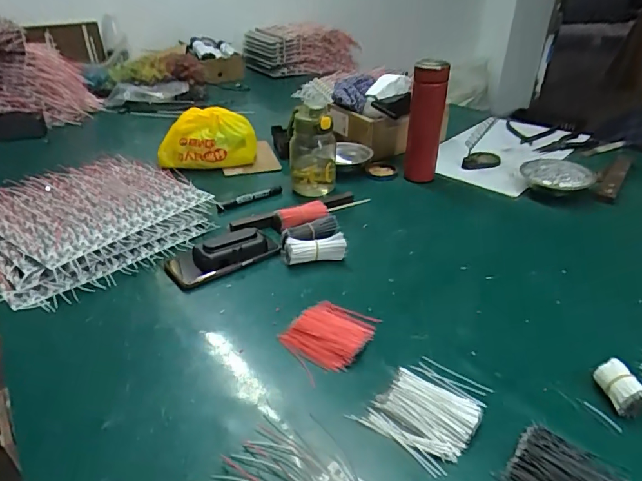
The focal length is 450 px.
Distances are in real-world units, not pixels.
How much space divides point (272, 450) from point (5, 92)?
1.136 meters

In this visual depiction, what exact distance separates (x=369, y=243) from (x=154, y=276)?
33.3 cm

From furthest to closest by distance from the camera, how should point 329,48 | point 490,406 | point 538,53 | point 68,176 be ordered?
point 538,53 → point 329,48 → point 68,176 → point 490,406

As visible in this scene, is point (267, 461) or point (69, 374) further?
point (69, 374)

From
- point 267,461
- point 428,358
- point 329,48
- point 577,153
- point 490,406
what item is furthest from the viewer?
point 329,48

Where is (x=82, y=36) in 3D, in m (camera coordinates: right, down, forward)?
(-0.720, -0.614, 1.359)

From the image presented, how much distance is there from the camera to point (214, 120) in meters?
0.945

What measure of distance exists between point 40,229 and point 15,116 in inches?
24.22

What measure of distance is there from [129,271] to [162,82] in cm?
81.9

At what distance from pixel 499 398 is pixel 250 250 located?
1.255 ft

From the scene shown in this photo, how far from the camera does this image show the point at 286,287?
0.634 m

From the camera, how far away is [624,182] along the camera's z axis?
0.836 meters

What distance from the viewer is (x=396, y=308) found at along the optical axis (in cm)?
59.4

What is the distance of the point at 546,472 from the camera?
39.3 cm

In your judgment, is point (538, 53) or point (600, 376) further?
point (538, 53)

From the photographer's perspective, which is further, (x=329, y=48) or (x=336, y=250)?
(x=329, y=48)

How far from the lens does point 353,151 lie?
0.988 m

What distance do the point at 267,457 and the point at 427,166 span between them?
67.6 centimetres

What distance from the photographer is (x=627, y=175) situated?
2.812 ft

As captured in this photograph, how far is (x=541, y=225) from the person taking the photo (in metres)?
0.729

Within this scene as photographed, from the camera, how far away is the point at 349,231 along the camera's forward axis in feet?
2.412

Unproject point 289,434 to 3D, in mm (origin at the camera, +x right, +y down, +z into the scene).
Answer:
(-30, 187, 430)

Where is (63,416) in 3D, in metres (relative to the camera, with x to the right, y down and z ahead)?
(-0.257, 0.176, 0.443)
